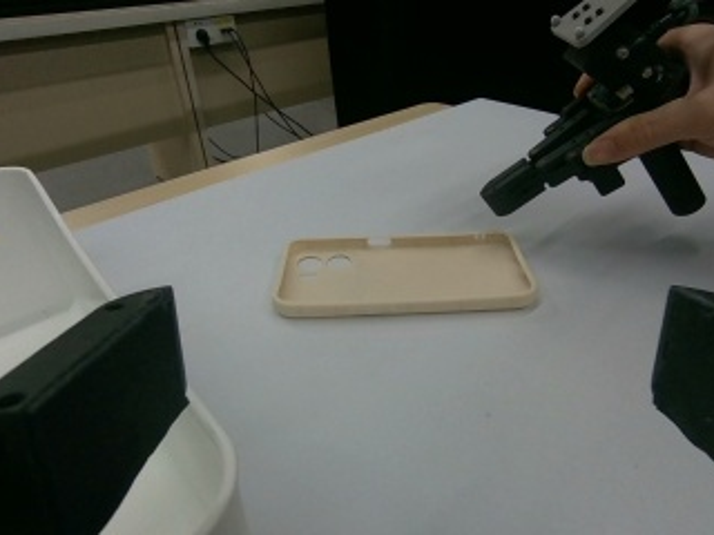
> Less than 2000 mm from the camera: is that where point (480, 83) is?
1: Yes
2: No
1
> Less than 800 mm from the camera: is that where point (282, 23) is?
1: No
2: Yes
1
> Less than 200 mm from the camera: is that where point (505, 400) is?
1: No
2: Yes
1
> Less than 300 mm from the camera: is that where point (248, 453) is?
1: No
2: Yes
2
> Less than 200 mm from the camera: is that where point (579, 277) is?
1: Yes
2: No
2
